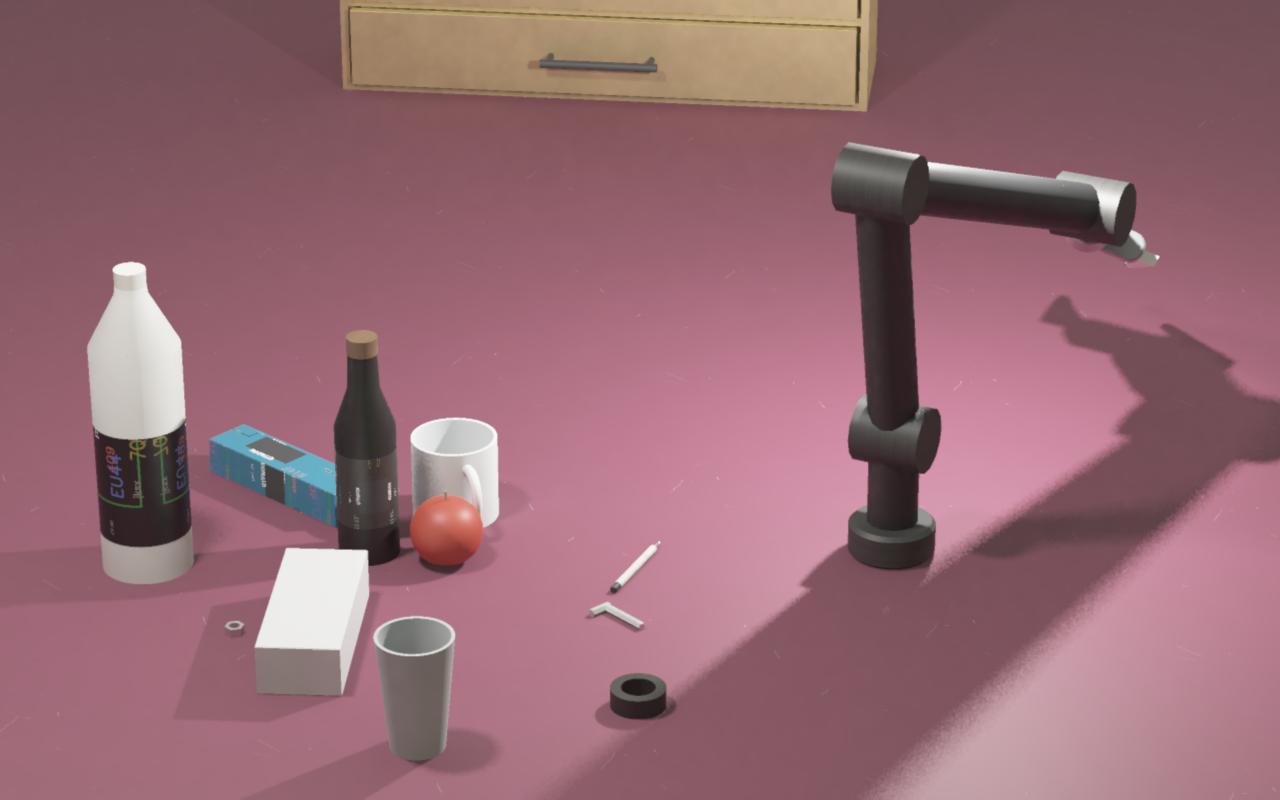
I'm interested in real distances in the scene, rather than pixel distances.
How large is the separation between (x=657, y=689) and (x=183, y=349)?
933 millimetres

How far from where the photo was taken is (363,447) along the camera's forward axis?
3551mm

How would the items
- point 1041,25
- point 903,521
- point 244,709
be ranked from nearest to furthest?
point 244,709
point 903,521
point 1041,25

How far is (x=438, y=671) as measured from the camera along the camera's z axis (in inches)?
127.43

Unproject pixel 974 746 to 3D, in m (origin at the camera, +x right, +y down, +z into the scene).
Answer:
(0.297, 0.307, 3.297)

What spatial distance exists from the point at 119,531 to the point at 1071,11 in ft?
6.45

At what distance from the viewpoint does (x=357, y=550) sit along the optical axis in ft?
11.58

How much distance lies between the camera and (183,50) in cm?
492.0

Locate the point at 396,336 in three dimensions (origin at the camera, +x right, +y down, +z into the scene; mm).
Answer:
(-268, -70, 4092)

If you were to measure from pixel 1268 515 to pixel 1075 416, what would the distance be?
0.28 meters

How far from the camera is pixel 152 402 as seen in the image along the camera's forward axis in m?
3.50

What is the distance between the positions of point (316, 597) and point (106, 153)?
1.29 meters

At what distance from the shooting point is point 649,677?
3370mm

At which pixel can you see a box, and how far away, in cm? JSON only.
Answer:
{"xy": [276, 471], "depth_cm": 371.4}

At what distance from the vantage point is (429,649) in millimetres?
3288

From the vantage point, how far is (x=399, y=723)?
10.694ft

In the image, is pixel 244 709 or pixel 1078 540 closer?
pixel 244 709

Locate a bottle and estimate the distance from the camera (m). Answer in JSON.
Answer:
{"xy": [140, 437], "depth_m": 3.506}

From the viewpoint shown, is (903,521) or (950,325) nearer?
(903,521)
